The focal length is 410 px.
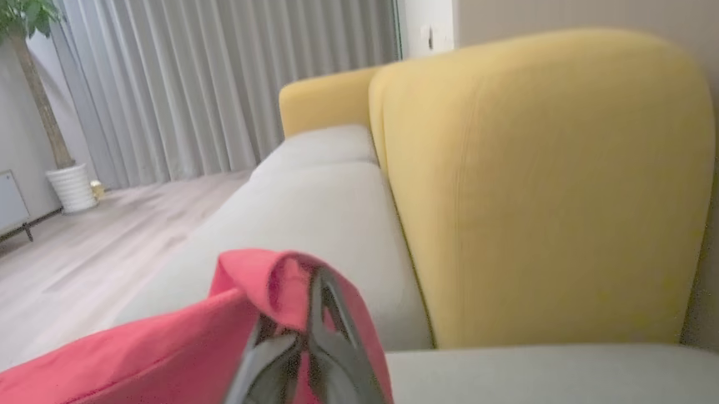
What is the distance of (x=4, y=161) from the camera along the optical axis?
2.734 meters

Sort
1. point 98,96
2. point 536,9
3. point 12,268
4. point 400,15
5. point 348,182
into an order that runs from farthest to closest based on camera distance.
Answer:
point 98,96
point 400,15
point 12,268
point 348,182
point 536,9

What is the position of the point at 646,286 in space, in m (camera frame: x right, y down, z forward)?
(0.347, 0.105, 0.535)

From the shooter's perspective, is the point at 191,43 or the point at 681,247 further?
the point at 191,43

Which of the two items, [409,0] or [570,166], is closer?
[570,166]

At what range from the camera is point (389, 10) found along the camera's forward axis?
140.45 inches

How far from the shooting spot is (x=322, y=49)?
362.9 centimetres

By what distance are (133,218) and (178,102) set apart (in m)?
1.447

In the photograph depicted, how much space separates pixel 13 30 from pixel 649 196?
12.950 ft

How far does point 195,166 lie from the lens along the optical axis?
12.680 feet

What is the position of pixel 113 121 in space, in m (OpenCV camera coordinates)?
(-2.347, -0.788, 3.729)

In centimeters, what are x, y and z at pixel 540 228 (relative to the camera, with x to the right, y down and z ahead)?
(20.9, 3.3, 50.9)

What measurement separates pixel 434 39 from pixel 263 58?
1.973 meters

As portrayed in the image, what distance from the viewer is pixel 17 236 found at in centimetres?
266.0

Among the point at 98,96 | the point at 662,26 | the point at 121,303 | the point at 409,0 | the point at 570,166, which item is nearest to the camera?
the point at 570,166

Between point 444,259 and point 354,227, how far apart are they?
37.1 centimetres

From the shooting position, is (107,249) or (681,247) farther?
(107,249)

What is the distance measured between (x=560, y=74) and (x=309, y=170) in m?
1.117

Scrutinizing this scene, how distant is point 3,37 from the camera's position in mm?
2809

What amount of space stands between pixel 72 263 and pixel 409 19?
2503 mm

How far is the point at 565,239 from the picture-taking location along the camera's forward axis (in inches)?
20.16

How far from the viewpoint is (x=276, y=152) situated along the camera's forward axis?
7.403 feet

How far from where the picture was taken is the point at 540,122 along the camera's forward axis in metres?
0.483
